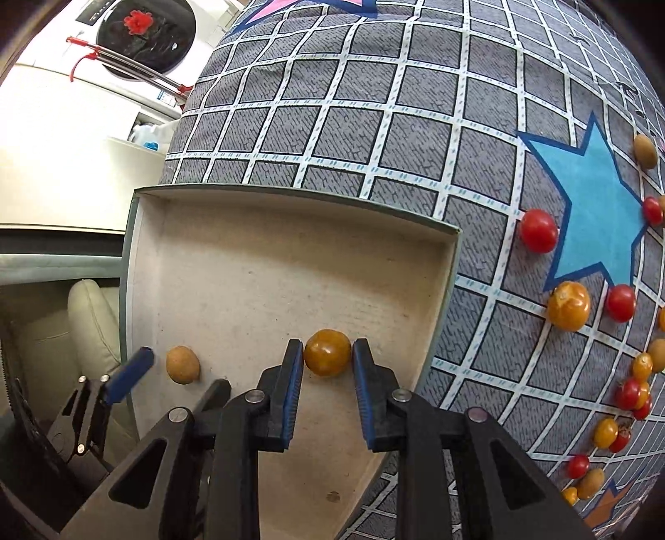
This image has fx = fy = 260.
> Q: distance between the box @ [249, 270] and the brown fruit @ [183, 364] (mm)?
I get 81 mm.
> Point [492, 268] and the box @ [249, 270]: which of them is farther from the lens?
The box @ [249, 270] lies farther out.
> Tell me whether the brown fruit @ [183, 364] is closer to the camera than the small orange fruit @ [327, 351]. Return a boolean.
false
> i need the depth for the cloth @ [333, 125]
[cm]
The cloth @ [333, 125] sits about 13.0 cm away.
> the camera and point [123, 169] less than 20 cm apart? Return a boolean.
false
